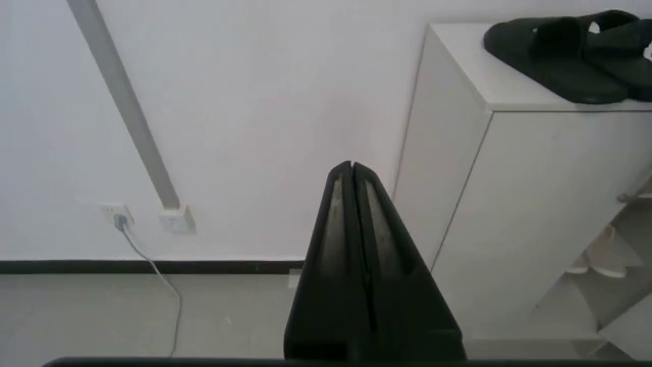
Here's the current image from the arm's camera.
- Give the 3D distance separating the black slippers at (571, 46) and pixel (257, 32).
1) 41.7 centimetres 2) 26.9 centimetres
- 1
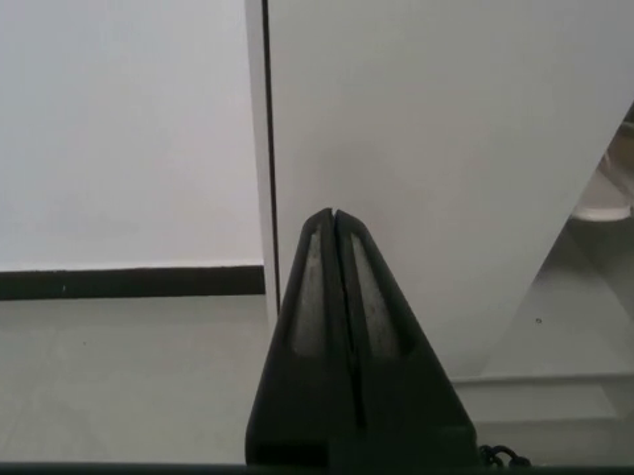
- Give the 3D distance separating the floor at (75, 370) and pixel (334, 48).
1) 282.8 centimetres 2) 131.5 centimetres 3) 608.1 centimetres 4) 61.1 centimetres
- 4
